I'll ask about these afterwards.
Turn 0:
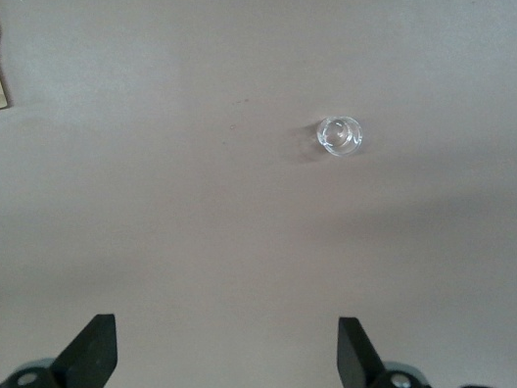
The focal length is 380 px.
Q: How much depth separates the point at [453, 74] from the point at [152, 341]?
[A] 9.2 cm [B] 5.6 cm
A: A
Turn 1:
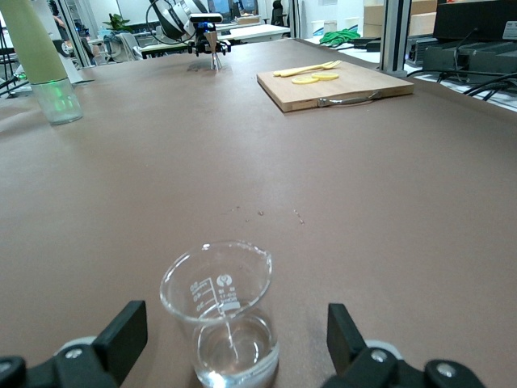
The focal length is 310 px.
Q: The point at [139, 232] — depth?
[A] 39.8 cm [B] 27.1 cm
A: B
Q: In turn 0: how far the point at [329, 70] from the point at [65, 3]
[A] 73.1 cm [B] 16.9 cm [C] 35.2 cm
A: C
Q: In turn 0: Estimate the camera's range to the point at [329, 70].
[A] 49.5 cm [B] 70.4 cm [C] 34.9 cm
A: A
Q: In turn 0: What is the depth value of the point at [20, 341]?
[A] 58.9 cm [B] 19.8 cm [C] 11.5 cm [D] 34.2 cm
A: A
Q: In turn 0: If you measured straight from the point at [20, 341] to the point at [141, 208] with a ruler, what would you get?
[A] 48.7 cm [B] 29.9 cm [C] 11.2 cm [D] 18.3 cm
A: B
